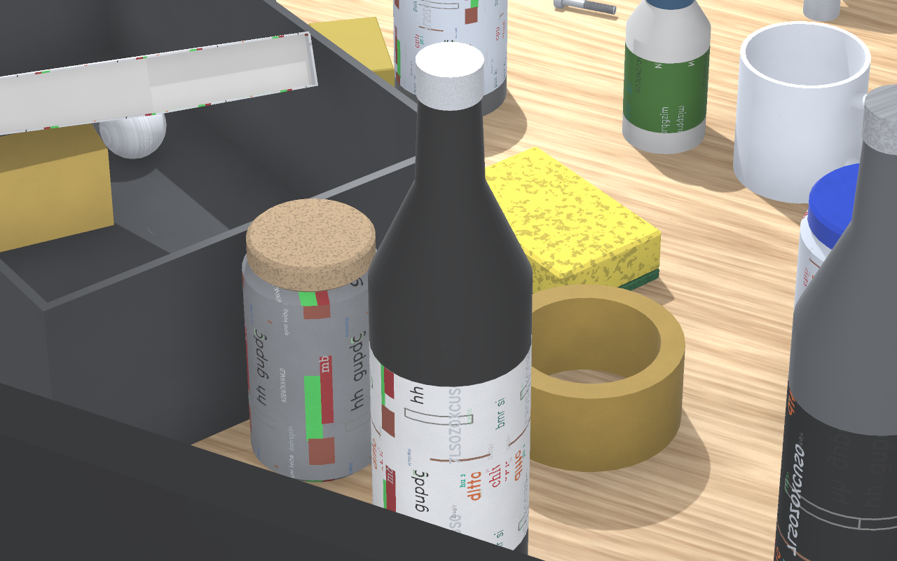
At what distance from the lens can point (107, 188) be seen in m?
1.71

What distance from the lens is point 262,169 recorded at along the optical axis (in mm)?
1770

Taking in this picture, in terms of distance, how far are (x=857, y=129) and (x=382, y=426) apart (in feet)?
1.53

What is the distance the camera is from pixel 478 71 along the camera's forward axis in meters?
1.29

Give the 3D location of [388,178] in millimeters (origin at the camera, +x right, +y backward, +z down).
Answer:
(-31, -1554, -54)

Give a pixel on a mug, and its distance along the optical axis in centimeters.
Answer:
(798, 107), 170.6 centimeters

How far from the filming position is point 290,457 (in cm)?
151.9

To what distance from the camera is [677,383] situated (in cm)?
154.2

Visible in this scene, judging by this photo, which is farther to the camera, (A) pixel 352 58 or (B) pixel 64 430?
(A) pixel 352 58

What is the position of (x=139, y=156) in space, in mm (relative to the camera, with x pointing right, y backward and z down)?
(-184, -1768, -74)

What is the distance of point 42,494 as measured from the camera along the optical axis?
850mm

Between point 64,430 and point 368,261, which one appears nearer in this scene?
point 64,430

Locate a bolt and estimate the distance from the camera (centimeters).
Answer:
(586,5), 192.2 centimeters

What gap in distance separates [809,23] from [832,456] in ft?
1.58

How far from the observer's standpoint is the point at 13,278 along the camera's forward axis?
1475 millimetres

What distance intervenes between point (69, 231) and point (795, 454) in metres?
0.53

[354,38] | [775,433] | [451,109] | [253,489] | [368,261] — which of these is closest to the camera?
[253,489]

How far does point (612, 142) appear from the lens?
179.9cm

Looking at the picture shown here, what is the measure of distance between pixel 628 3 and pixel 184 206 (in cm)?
36.4
